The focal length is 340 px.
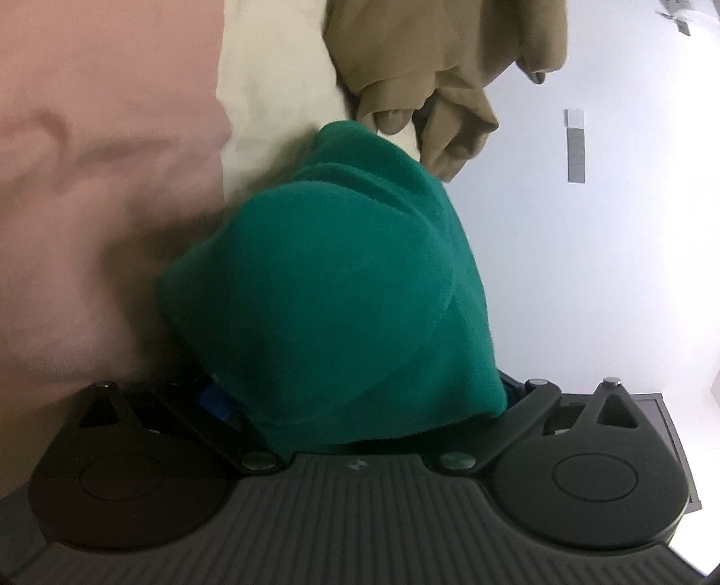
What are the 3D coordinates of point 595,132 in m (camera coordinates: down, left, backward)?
(-0.805, -1.232, -1.311)

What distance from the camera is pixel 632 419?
0.064 metres

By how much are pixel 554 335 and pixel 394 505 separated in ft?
7.318

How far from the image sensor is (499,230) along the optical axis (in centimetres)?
175.2

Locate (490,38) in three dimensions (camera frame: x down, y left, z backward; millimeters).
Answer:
(-301, -158, -305)

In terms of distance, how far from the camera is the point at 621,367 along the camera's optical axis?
5.817ft

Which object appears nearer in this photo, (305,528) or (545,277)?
(305,528)

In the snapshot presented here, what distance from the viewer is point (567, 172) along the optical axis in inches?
58.00

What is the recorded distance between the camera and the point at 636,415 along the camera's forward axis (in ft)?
0.212

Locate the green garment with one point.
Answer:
[333,288]

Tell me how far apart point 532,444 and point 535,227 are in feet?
6.223

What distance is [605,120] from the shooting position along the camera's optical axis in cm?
125.2

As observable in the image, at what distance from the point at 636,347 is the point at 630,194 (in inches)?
40.60

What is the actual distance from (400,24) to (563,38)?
260mm

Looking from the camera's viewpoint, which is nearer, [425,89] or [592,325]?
[425,89]

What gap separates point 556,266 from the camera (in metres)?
1.713

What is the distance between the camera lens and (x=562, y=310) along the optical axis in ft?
5.917

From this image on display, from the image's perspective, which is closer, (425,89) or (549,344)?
(425,89)
